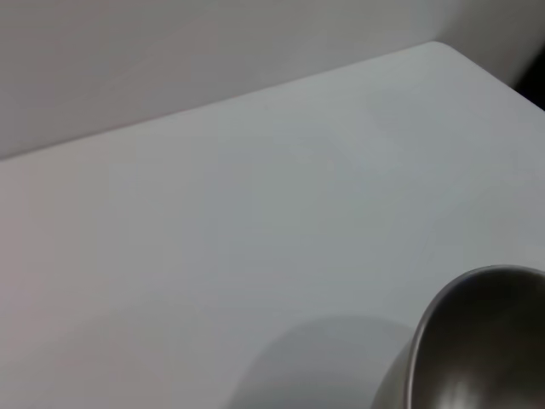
* **the surface at (493, 145) camera distance (cm):** 59.4
* **the surface at (493, 145) to the surface at (323, 338) dist (cm):** 36.8
* **nearer of the surface at (318, 197) and the surface at (247, 286):** surface at (247, 286)
